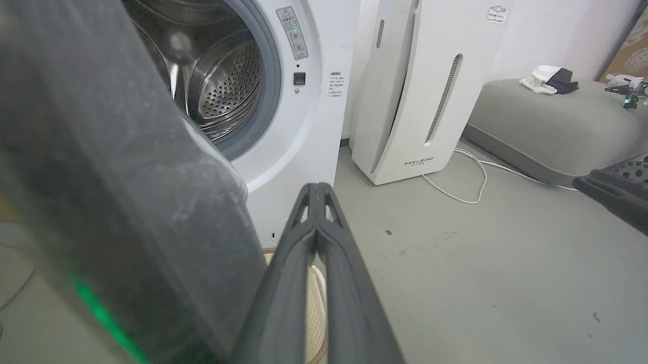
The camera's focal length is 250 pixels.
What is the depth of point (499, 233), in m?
0.836
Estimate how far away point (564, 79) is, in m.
1.095
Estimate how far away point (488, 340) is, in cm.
55.5
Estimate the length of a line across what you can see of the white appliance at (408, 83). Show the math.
Physical span ≈ 41.0 cm
Opposite edges: (364, 73), (475, 100)
Span in pixels = sqrt((475 - 364)^2 + (100 - 73)^2) = 114 px
